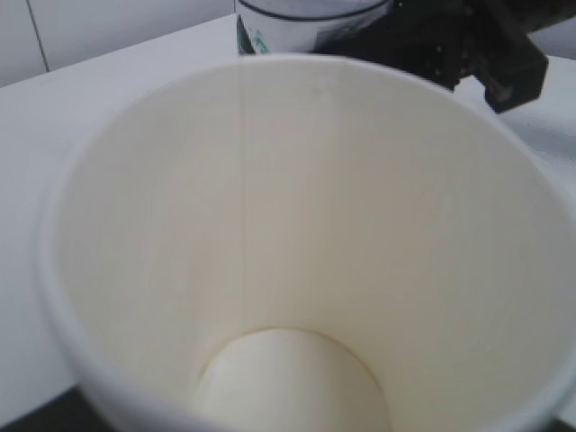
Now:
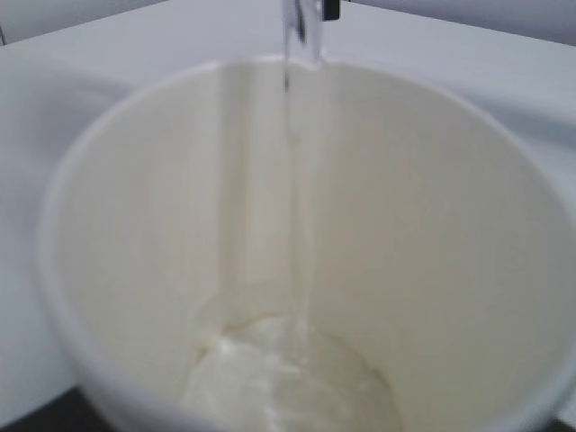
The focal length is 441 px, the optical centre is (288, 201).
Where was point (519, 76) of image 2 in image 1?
[544, 97]
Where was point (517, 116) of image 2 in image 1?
[543, 138]
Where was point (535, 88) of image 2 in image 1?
[560, 109]
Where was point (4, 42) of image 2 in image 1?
[47, 69]
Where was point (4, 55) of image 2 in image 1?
[50, 83]
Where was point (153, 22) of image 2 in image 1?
[186, 48]
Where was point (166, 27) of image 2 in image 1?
[199, 53]
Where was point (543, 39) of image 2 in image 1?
[566, 58]
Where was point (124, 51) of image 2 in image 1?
[161, 78]
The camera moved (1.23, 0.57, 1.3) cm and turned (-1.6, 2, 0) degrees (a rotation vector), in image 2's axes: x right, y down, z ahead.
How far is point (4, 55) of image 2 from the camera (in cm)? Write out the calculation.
Same point in image 1: (50, 83)
Lens distortion: small
Without the rotation = (50, 83) rotated by (1.6, -2, 0) degrees = (28, 67)
Parallax in x = 28 - 4 = 24 px
Pixels from centre = 28 - 288 = -260 px
Depth = (focal length * move right - pixels from centre * move ahead) / parallax = (441 * 1.23 - (-260) * 1.3) / 24 = (542.43 - (-338)) / 24 = 880.43 / 24 = 36.7 cm
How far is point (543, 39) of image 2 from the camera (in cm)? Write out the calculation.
Same point in image 1: (566, 58)
Lens distortion: small
Without the rotation = (566, 58) rotated by (1.6, -2, 0) degrees = (547, 47)
Parallax in y = 47 - 39 = 8 px, too small to triangulate
Depth by eye ≈ 55.2 cm
